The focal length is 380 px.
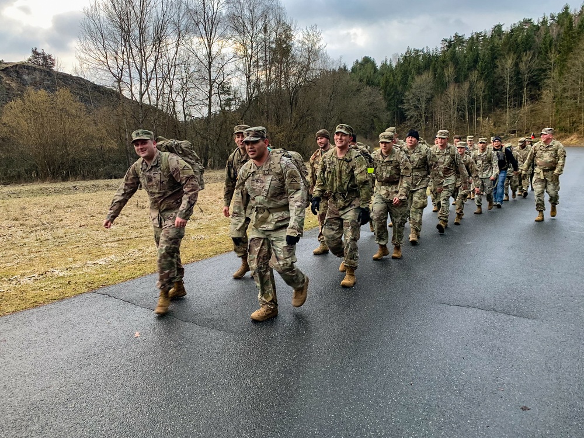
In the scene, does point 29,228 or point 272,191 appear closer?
point 272,191

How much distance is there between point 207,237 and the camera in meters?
9.27

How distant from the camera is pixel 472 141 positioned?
1433cm

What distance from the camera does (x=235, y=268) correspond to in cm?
659

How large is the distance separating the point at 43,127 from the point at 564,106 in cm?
6512

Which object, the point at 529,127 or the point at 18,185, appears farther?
the point at 529,127

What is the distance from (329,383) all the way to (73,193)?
1831 cm

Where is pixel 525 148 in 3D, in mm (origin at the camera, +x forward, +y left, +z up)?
(15367, -9477, 2859)

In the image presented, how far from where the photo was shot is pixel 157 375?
3389 mm

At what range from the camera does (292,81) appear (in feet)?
127

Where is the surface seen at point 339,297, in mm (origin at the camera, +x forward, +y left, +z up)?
(5121, -644, -1063)

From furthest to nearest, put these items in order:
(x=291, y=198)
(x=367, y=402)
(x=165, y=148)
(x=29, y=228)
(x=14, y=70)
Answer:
(x=14, y=70) > (x=29, y=228) > (x=165, y=148) > (x=291, y=198) > (x=367, y=402)

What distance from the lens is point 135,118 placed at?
90.6ft

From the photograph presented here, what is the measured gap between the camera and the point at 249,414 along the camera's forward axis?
2.83m

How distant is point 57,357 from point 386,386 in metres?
3.17

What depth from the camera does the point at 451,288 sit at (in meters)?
5.30

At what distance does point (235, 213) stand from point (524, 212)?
9.76 meters

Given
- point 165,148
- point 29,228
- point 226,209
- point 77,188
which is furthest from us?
point 77,188

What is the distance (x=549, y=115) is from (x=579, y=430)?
2897 inches

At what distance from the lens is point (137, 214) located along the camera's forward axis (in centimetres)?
1266

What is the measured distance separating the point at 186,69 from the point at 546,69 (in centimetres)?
7262

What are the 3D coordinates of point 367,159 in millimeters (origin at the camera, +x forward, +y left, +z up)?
(5883, -1167, 931)
